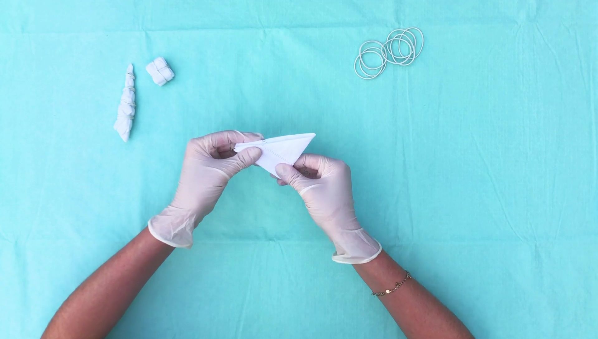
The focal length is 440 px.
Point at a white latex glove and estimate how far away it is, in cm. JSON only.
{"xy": [202, 183], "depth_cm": 61.1}
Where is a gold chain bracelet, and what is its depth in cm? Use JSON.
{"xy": [396, 286], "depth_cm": 61.4}
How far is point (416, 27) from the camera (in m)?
0.698
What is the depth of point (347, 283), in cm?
66.8
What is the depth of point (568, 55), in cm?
69.2
